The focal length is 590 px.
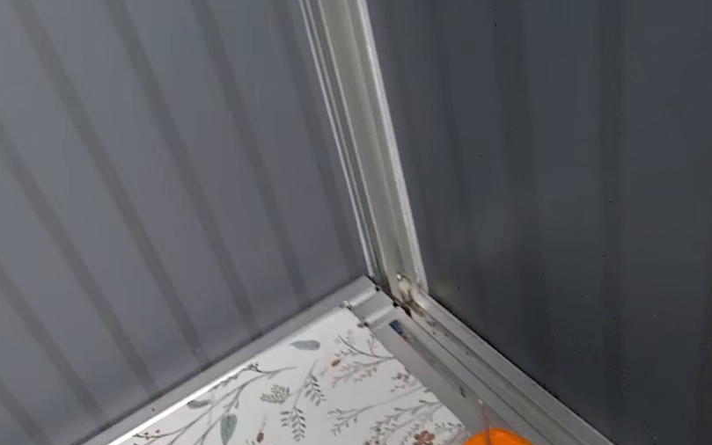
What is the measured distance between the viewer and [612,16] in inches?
11.71

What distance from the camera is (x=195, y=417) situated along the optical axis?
476 millimetres

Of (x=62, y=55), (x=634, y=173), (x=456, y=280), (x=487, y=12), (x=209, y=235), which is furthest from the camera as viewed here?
(x=456, y=280)

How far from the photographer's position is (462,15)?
0.379 m

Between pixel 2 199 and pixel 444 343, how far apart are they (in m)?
0.376

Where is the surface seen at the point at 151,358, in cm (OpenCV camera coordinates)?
(-18.9, 11.7, 51.4)

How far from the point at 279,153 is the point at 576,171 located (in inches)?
9.36

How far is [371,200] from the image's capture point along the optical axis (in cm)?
55.0

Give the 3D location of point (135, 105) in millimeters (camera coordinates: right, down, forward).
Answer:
(-166, -82, 433)

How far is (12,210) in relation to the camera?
407 millimetres

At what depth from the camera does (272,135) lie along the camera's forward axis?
502 millimetres

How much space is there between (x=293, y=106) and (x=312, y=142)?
0.117ft

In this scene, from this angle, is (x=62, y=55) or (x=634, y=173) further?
(x=62, y=55)

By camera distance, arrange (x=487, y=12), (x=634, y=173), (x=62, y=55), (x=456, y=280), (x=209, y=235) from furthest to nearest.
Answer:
(x=456, y=280) → (x=209, y=235) → (x=62, y=55) → (x=487, y=12) → (x=634, y=173)

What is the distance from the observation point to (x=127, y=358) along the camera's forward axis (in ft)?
1.645

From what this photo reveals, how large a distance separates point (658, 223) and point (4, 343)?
0.448m

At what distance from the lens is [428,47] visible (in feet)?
1.386

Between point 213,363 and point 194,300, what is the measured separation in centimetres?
7.3

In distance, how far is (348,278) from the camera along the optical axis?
600 millimetres

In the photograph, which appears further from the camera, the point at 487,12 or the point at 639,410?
the point at 639,410

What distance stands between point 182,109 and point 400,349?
10.03 inches

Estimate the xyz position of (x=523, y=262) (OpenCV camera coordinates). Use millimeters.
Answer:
(105, 28, 434)

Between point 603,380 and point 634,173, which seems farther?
point 603,380
